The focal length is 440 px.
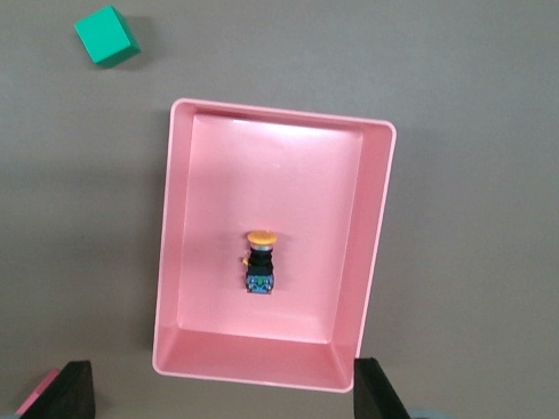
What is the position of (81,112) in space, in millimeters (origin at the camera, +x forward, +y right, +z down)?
(549, -253, -124)

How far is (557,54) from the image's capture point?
565 mm

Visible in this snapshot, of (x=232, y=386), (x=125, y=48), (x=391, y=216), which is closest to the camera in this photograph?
(x=125, y=48)

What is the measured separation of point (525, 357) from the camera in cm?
64.6

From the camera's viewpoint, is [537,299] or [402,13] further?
[537,299]

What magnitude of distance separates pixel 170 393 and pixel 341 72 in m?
0.503

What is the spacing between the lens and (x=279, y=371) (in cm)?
55.3

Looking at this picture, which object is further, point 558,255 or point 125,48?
point 558,255

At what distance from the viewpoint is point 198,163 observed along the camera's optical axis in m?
0.570

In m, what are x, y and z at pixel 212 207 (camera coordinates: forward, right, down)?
(0.583, -0.090, -0.003)

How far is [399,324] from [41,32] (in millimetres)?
608

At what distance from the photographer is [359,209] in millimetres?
564

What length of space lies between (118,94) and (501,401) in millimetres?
684

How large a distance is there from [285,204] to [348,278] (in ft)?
0.415

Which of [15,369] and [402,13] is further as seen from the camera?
[15,369]

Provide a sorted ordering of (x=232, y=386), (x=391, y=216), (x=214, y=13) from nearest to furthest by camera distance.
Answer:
(x=214, y=13) → (x=391, y=216) → (x=232, y=386)

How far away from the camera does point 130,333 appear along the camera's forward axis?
2.009 feet

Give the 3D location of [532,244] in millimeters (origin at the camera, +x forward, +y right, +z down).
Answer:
(613, 339, 48)

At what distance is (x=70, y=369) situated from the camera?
138 millimetres

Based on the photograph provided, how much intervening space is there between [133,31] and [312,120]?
0.814ft

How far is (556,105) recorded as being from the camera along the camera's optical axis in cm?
57.7

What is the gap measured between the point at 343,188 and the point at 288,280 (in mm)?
145

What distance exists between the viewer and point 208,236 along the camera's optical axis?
0.591 metres
